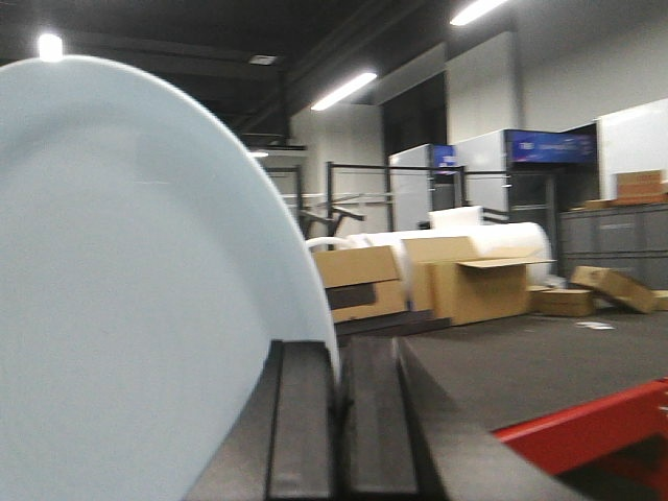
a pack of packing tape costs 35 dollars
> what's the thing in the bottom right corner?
it's part of a bright red object with a long, straight bar-like shape.
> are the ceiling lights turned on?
yes, they're on
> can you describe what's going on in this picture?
it's an indoor space that looks like a workshop or warehouse, with a dark floor and long lights on the ceiling. a smooth, pale rounded object fills much of the left side, close to the camera. farther back there are cardboard boxes, a big white roll and some black metal frames.
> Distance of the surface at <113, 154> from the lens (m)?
0.156 meters
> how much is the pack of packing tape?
it costs 35 dollars.
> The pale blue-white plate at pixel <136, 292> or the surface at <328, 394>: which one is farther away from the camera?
The pale blue-white plate at pixel <136, 292>
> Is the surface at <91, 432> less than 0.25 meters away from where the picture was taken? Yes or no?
Yes
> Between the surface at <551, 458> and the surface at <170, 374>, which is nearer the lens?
The surface at <170, 374>
